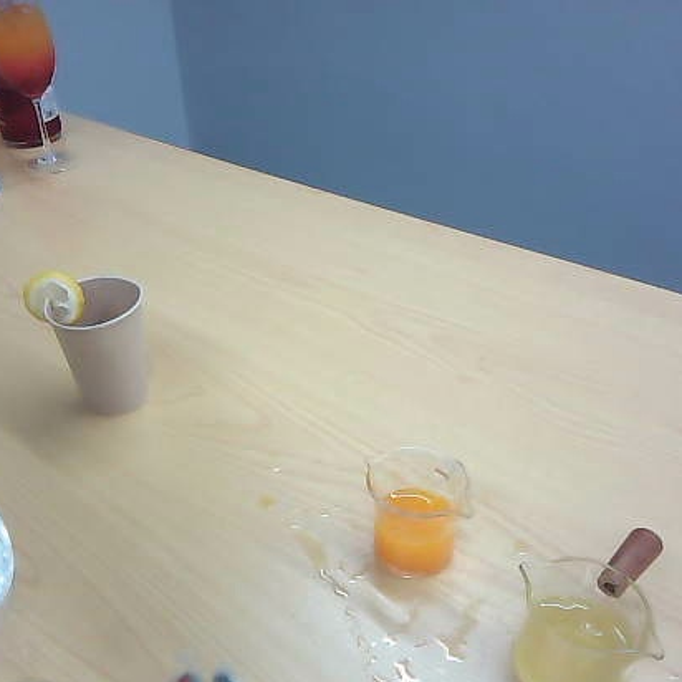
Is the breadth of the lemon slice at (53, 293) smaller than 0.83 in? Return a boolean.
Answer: False
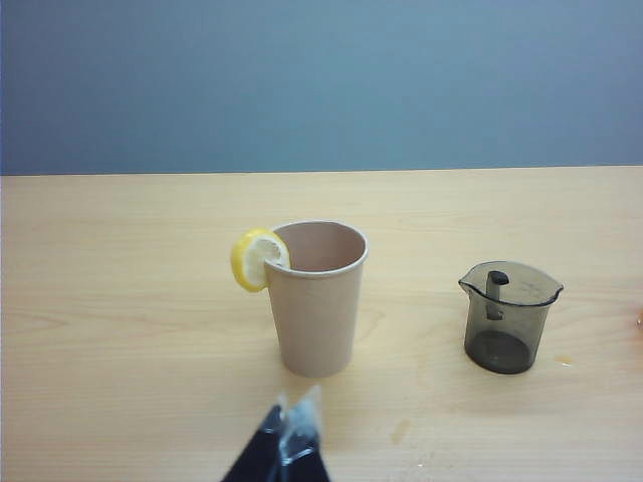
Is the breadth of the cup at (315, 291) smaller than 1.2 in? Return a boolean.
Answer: False
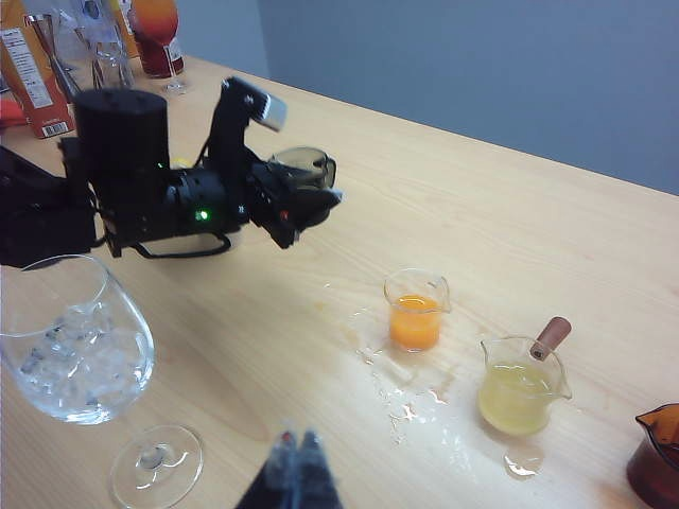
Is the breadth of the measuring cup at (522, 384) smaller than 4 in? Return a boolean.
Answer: True
